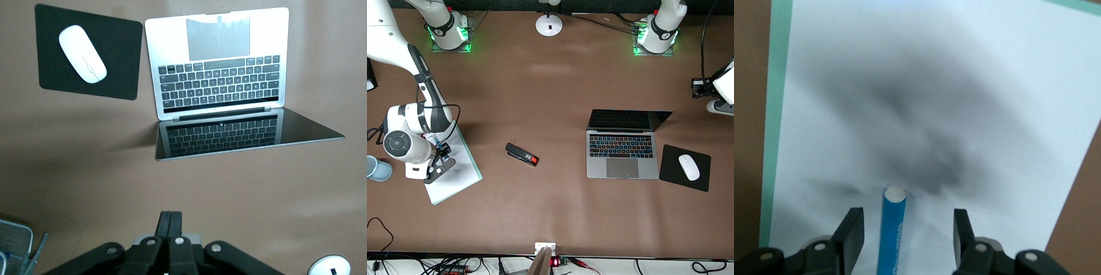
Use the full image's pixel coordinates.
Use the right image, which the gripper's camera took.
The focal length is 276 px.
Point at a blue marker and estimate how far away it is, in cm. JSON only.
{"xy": [892, 237], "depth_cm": 19.8}
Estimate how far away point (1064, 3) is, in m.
0.167
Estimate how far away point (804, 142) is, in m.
0.191
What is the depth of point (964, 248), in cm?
11.9
